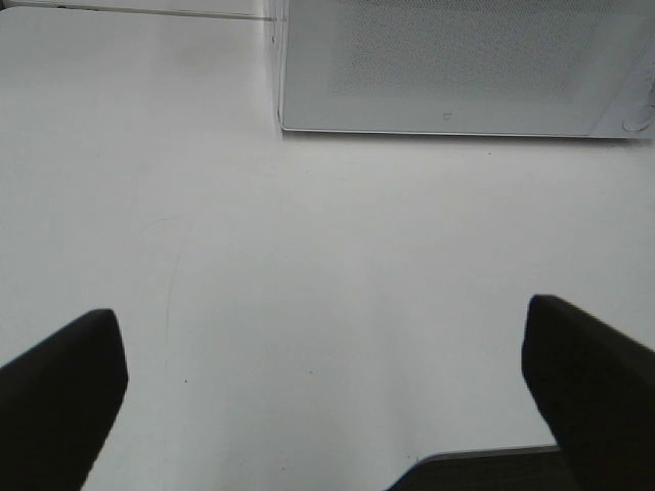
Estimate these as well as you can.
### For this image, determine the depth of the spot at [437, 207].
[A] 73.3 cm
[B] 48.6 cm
B

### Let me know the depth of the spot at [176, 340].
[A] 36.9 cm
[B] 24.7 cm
A

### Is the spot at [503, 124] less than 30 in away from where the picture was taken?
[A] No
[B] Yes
B

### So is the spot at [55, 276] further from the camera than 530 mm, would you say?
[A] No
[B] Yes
A

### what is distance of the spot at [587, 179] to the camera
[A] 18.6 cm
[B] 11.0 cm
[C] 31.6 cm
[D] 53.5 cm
D

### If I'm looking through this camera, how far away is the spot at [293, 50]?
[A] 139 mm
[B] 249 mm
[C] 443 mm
C

